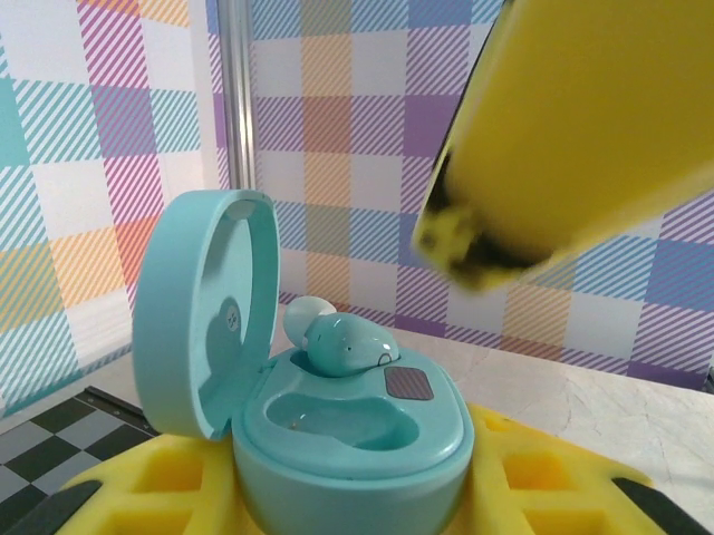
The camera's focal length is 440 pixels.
Comparing pixel column 157, row 287 and pixel column 370, row 51, the more distant object is pixel column 370, row 51.
Pixel column 157, row 367 and pixel column 382, row 80 differ in depth, and the closer of them is pixel column 157, row 367.
The estimated depth of pixel column 336, row 492 from the camera is 0.060 metres.
Pixel column 245, row 196 has a depth from the camera of 0.085 metres.
The distance separating pixel column 336, row 492 and pixel column 157, row 287 is roughly 0.038 metres.
Measured point to point, pixel column 370, row 51 and pixel column 610, row 492 are 0.681 metres apart.
Measured from the camera, pixel column 610, row 492 is 0.063 metres away.
The estimated distance from pixel column 157, row 367 to pixel column 245, row 196 is 0.037 metres.
